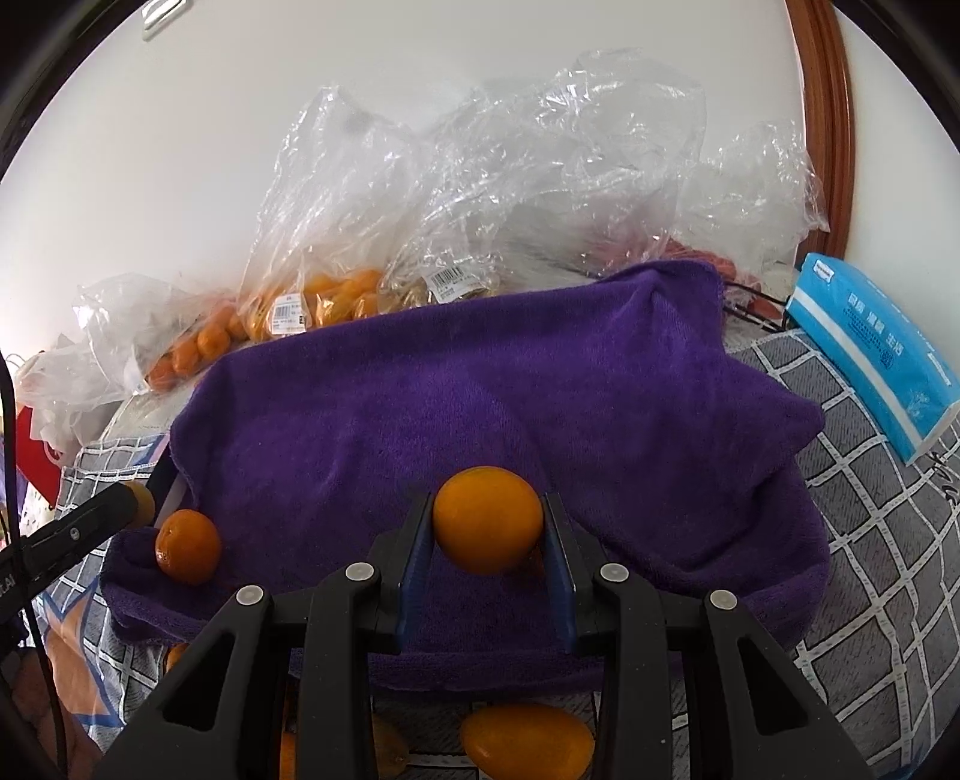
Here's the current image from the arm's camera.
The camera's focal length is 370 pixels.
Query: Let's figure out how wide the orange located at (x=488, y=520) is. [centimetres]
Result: 3.2 cm
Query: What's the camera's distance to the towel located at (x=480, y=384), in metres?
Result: 0.213 m
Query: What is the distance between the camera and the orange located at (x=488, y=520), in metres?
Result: 0.097 m
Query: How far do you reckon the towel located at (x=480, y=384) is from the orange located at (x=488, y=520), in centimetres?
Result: 12.4 cm
